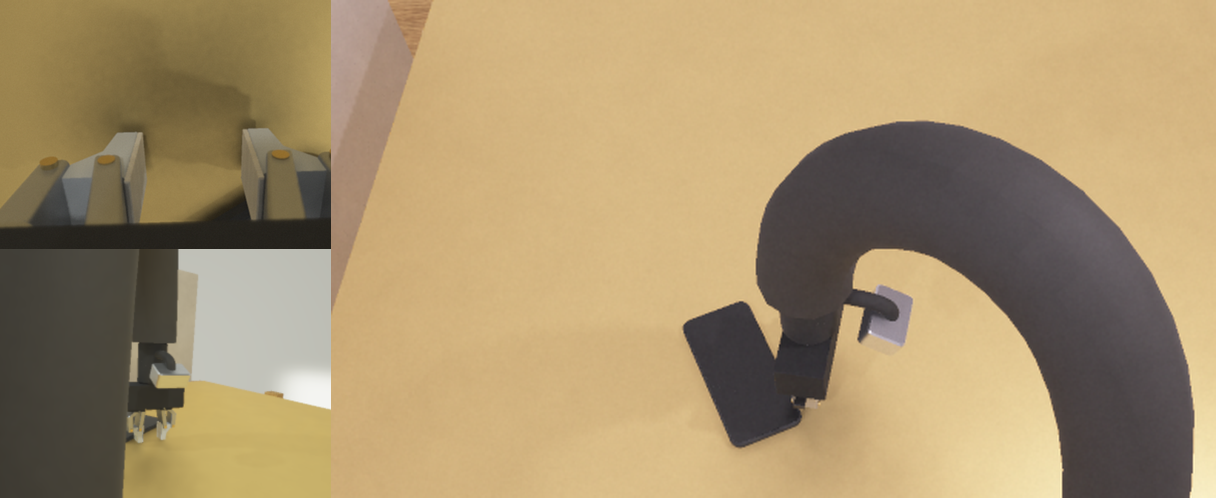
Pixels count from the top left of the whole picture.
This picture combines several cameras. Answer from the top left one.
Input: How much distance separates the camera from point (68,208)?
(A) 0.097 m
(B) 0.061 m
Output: A
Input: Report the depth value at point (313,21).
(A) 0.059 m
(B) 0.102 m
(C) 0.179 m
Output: B
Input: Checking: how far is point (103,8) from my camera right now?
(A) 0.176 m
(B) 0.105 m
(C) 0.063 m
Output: B
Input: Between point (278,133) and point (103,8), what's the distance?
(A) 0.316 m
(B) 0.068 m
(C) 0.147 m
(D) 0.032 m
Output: B
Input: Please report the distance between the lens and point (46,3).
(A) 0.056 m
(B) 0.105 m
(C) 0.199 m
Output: B
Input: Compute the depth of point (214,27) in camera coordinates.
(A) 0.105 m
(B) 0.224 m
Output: A
